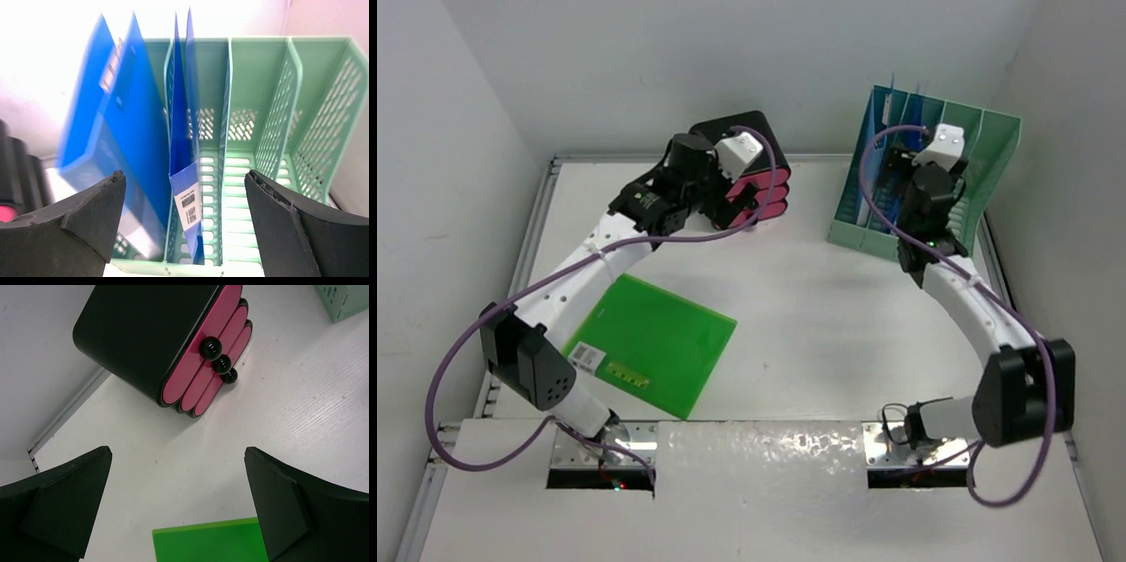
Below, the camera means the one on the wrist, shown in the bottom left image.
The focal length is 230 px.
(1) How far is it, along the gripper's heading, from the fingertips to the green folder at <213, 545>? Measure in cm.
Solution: 0.8 centimeters
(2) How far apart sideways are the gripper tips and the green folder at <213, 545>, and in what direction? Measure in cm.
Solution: 5.6 centimeters right
